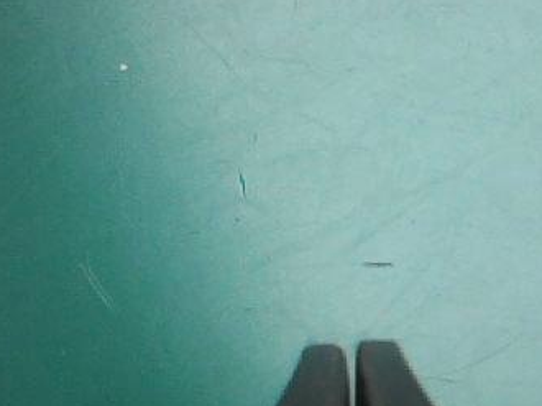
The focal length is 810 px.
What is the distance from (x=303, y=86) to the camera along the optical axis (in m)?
0.275

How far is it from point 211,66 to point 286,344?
9.8 centimetres

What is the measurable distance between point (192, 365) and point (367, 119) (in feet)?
0.320

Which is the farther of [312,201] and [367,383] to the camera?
[312,201]

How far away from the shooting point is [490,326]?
249mm

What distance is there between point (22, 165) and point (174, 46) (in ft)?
0.208

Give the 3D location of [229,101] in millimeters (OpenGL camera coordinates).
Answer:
(-14, 34, -275)

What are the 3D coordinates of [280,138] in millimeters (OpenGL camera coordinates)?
(3, 21, -270)

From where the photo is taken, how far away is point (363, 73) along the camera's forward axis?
10.86 inches

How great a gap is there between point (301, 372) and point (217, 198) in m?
0.163

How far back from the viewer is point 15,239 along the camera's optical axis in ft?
0.868

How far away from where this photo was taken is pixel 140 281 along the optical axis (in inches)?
10.18

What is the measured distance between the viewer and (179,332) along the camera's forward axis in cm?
25.3

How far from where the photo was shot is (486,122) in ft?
0.880

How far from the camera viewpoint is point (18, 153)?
0.896 feet

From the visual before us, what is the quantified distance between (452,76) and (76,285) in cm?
14.1

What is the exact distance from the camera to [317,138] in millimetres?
270

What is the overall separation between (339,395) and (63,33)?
0.716 feet

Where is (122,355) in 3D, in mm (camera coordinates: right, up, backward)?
(-45, -46, -252)

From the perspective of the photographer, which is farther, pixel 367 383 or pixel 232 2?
pixel 232 2
